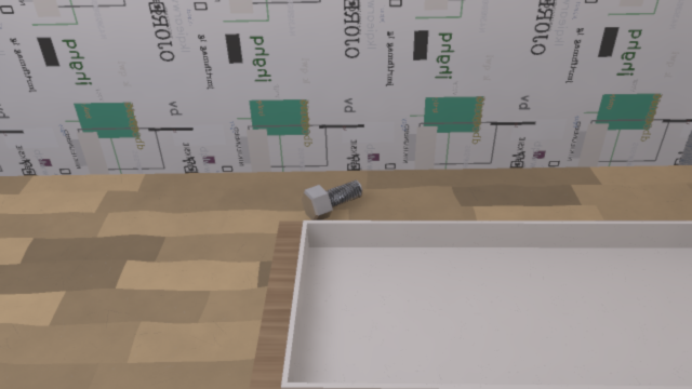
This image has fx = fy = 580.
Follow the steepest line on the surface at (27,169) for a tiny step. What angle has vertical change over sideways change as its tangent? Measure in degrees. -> About 90 deg.
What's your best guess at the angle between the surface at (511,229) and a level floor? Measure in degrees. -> About 89 deg.
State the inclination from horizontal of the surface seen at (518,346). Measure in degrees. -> About 0 deg.
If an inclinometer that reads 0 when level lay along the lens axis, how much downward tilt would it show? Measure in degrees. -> About 36 deg.
